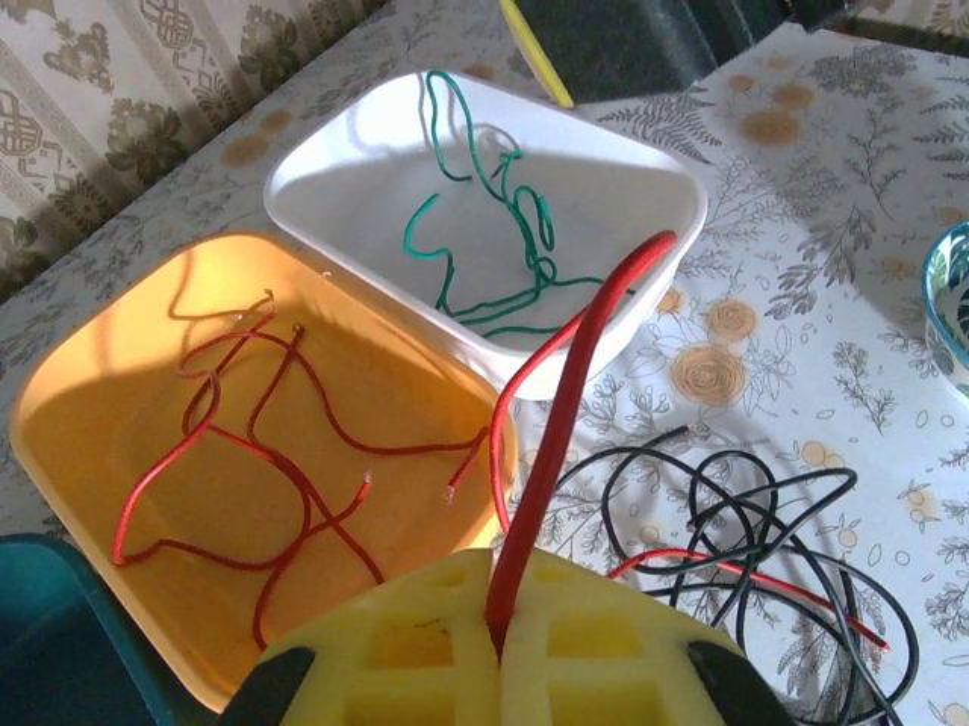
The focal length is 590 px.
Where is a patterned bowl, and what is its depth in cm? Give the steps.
Position in the image: (947, 263)
Endpoints: (945, 233), (945, 375)
Apparent span = 375 − 233 = 142 px
Actual span ≈ 6.9 cm
Depth = focal length × actual span ÷ apparent span = 590 × 6.9 ÷ 142 = 28.7 cm
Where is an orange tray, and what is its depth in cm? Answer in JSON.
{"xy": [99, 409], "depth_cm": 32.8}
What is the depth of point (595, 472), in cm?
30.2
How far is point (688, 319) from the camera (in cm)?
34.4
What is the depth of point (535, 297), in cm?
35.9
